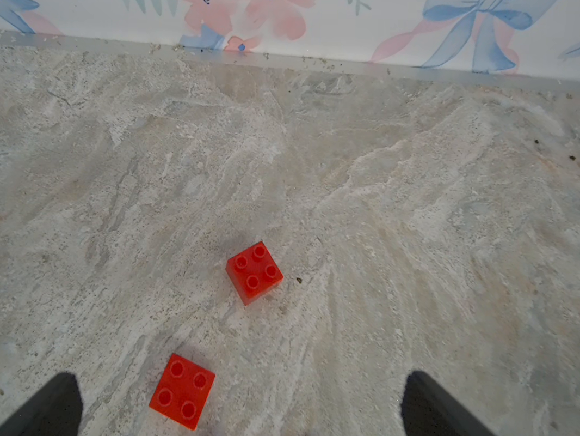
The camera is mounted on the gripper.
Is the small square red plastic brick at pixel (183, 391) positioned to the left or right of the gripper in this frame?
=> left
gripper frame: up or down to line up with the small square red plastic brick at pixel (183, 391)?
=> down
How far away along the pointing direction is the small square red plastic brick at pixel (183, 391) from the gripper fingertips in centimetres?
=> 8.5
